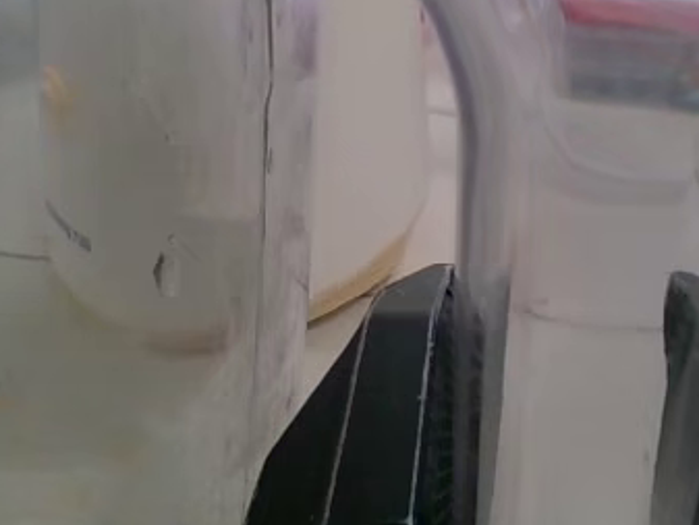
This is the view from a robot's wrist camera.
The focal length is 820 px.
Measured from the camera, the spot at pixel (380, 312) is 7.6 centimetres away.
The z-distance from the camera to the spot at pixel (461, 389) is 7.4 centimetres.
As far as I can tell, the spot at pixel (299, 461) is 6.5 centimetres from the camera.
Measured from the camera, the spot at pixel (388, 407) is 6.7 centimetres away.
